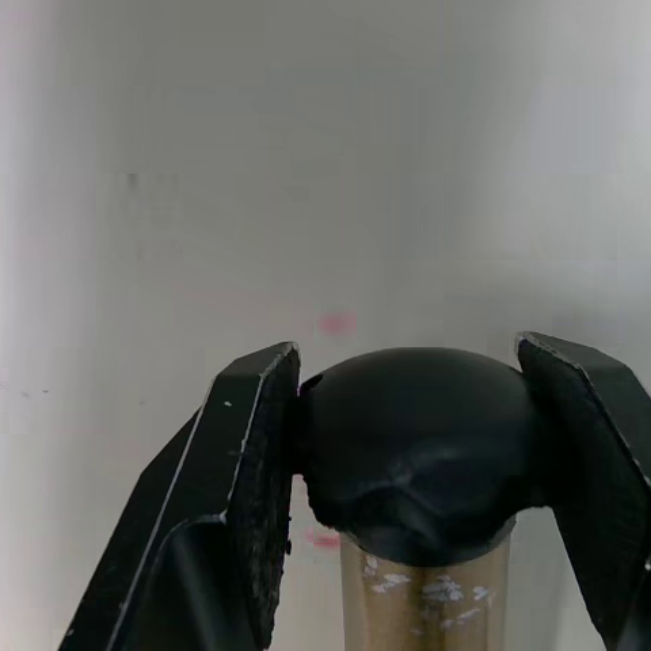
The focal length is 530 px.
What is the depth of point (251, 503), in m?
0.066
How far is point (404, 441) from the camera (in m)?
0.071
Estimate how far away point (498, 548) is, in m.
0.073
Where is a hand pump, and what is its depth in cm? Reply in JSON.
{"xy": [411, 455], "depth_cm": 6.9}
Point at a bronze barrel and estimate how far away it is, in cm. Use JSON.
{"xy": [429, 605], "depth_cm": 7.5}
